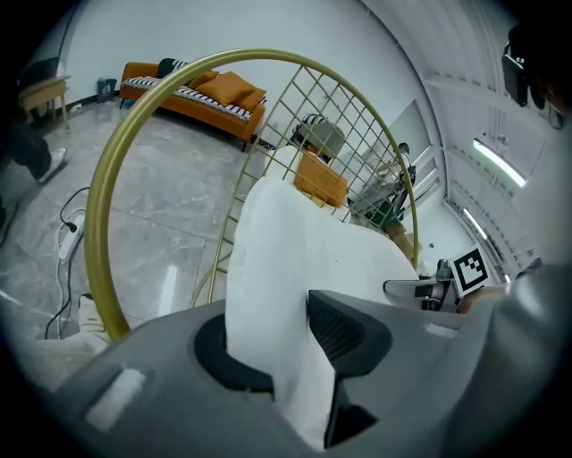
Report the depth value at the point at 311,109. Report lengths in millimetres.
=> 1498mm
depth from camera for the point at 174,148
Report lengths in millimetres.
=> 796mm
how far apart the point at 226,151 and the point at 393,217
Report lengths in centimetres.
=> 368.1cm
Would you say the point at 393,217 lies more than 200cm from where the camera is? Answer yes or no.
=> yes
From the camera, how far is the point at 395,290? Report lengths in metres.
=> 0.197m
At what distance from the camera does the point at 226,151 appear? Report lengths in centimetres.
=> 117.9cm
